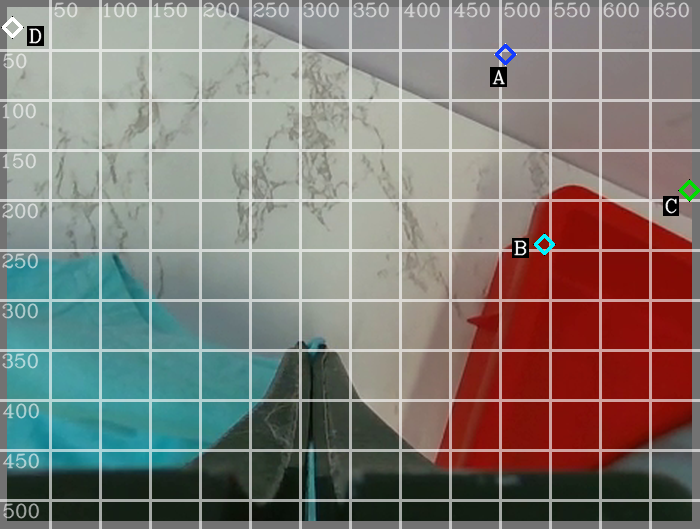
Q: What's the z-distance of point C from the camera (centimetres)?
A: It's roughly 40.8 centimetres from the lens.
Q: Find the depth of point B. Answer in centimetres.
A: The depth is 30.7 centimetres.
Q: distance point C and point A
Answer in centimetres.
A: 17.1 centimetres or so.
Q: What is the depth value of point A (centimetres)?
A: Estimated at 34.2 centimetres.
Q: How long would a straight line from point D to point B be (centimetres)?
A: roughly 32.4 centimetres
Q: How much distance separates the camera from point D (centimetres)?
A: Somewhere near 33.3 centimetres.
